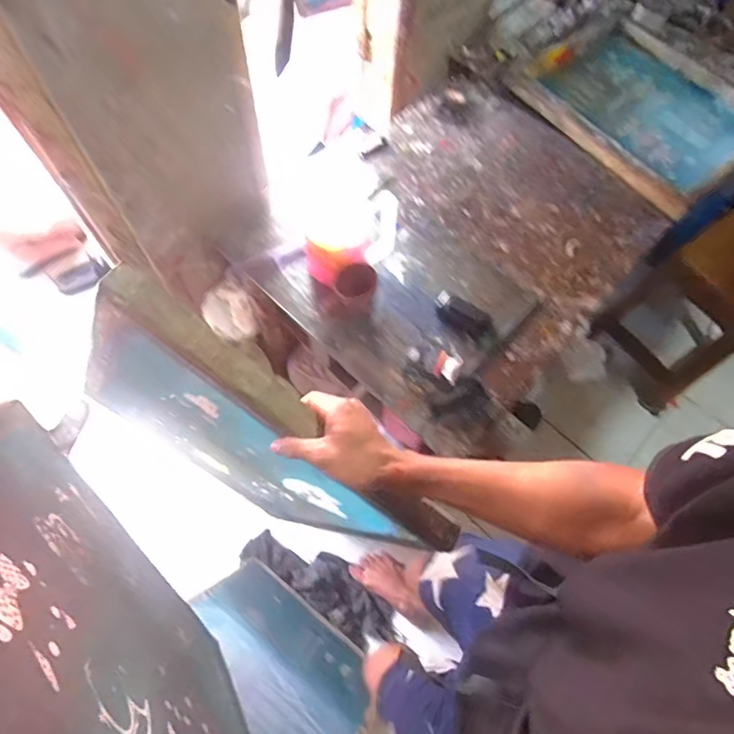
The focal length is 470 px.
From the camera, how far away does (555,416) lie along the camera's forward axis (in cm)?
157.9

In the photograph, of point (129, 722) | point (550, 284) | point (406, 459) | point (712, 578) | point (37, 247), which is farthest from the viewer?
point (37, 247)

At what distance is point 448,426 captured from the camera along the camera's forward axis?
84.7 centimetres

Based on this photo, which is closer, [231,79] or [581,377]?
[231,79]

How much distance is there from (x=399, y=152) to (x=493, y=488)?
90.9 centimetres

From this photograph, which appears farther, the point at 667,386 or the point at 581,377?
the point at 667,386

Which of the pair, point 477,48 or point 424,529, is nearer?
point 424,529

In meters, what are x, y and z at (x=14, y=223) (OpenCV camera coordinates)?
(-1.254, -0.509, 1.686)

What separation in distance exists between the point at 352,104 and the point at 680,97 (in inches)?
34.64

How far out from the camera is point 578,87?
1.241 meters

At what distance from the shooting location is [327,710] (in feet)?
3.073

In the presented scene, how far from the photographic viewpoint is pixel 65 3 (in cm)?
57.0

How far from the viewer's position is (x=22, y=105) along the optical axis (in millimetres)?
614

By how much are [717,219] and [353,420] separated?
55.90 inches

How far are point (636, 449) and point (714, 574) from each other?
1.479 metres

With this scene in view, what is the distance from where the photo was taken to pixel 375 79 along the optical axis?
122.2 cm

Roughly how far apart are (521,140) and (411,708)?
118.6 centimetres

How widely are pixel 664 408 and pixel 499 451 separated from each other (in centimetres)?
67.7

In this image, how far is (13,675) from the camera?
0.773 feet

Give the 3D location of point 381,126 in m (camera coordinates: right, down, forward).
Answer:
(0.040, -0.672, 1.323)

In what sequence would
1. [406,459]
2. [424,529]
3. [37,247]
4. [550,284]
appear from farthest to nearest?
[37,247] → [550,284] → [424,529] → [406,459]

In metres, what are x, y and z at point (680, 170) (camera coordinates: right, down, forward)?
(0.800, -0.502, 1.211)

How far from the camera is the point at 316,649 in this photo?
1.103 m
